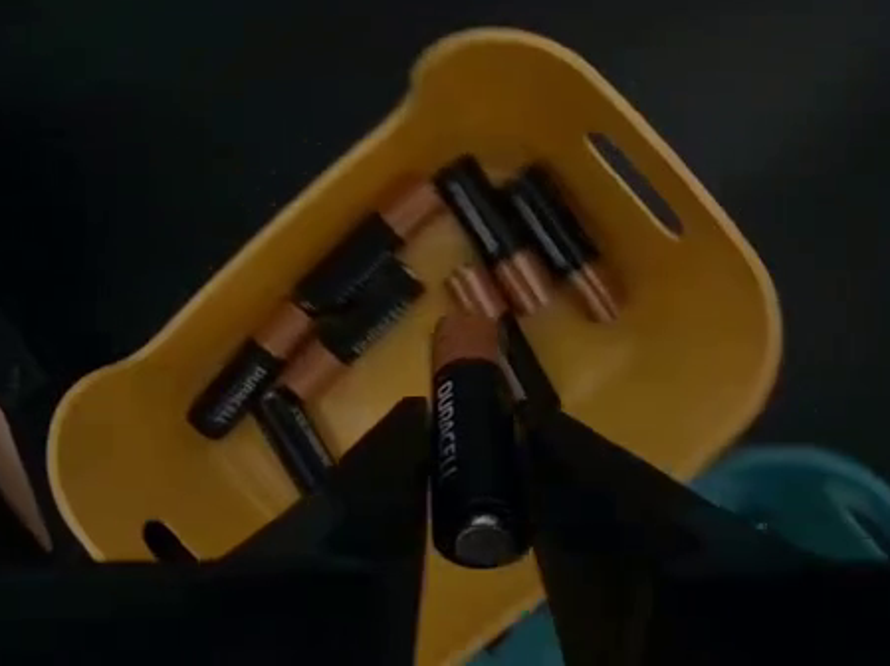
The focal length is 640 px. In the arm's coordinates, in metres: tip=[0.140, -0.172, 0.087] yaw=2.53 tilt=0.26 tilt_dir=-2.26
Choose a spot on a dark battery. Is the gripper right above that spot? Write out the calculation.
Dark battery: at (474, 456)
Where the gripper would land: (466, 426)
Gap right in the image ≈ -0.001 m
Gap up in the image ≈ 0.002 m
Image right, in the arm's axes = (cos(yaw), sin(yaw)) = (cos(2.53), sin(2.53)) = (-0.819, 0.574)
Image up, in the arm's axes = (-sin(yaw), cos(yaw)) = (-0.574, -0.819)
Move = gap right × image right + gap up × image up = -0.001 × (-0.819, 0.574) + 0.002 × (-0.574, -0.819) = (0.000, -0.002) m
Goal = tip + move = (0.140, -0.172) + (0.000, -0.002) = (0.140, -0.174) m
Distance to move = √(0.000² + (-0.002)²) = 0.002 m
Lined up (within 0.02 m)? 0.002 < 0.02, so yes
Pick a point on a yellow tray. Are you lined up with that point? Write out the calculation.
Yellow tray: at (670, 367)
Where the gripper would land: (466, 426)
Gap right in the image ≈ 0.062 m
Gap up in the image ≈ -0.001 m
Image right, in the arm's axes = (cos(yaw), sin(yaw)) = (cos(2.53), sin(2.53)) = (-0.819, 0.574)
Image up, in the arm's axes = (-sin(yaw), cos(yaw)) = (-0.574, -0.819)
Move = gap right × image right + gap up × image up = 0.062 × (-0.819, 0.574) + (-0.001) × (-0.574, -0.819) = (-0.050, 0.036) m
Goal = tip + move = (0.140, -0.172) + (-0.050, 0.036) = (0.090, -0.136) m
Distance to move = √((-0.050)² + 0.036²) = 0.062 m
Lined up (within 0.02 m)? 0.062 ≥ 0.02, so no
